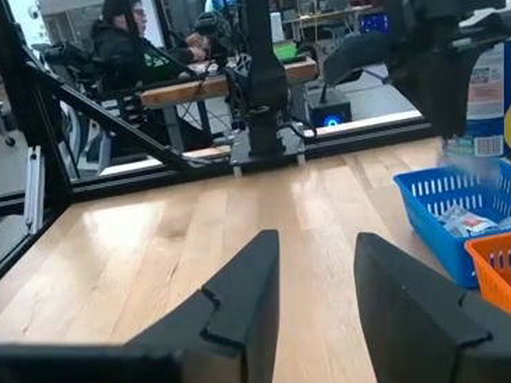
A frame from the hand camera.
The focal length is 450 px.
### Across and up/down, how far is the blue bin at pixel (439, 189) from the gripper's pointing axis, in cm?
right: 17.0 centimetres; down: 12.5 centimetres

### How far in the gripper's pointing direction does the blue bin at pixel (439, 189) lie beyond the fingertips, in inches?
about 14.8 inches

